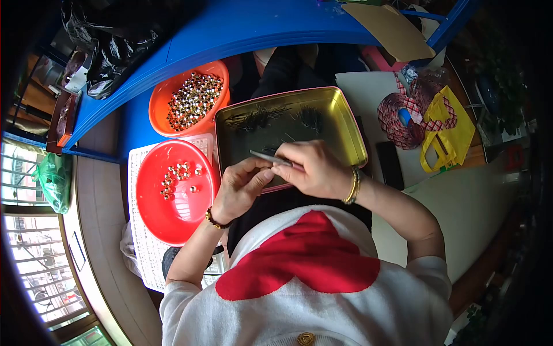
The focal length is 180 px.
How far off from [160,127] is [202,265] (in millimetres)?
558

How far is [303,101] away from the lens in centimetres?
41.4

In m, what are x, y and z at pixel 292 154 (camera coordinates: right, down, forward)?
(0.026, -0.025, 0.226)

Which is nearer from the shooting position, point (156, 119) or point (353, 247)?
point (353, 247)

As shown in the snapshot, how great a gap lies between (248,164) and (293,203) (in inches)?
4.55

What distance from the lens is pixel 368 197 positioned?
21.1 centimetres

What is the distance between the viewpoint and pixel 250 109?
41.9 centimetres

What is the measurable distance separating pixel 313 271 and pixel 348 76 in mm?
634

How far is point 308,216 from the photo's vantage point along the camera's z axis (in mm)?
278

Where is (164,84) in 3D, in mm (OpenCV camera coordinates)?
(-474, -392, 598)

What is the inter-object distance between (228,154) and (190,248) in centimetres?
22.4

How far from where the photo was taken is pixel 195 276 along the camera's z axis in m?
0.259

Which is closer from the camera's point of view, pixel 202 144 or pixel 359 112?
pixel 359 112

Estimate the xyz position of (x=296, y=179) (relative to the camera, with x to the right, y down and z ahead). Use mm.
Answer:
(33, 7, 232)

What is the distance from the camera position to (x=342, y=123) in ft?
1.323

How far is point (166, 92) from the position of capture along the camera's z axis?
62.4 centimetres

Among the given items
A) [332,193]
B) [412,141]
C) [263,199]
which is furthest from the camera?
[412,141]

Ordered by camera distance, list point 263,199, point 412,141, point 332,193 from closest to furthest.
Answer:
point 332,193 → point 263,199 → point 412,141

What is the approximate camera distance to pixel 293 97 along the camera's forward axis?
419mm

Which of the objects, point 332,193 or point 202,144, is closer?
point 332,193

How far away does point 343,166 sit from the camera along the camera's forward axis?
22.5 cm

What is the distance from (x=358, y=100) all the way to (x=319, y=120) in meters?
0.264

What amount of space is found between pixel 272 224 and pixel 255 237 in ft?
0.126
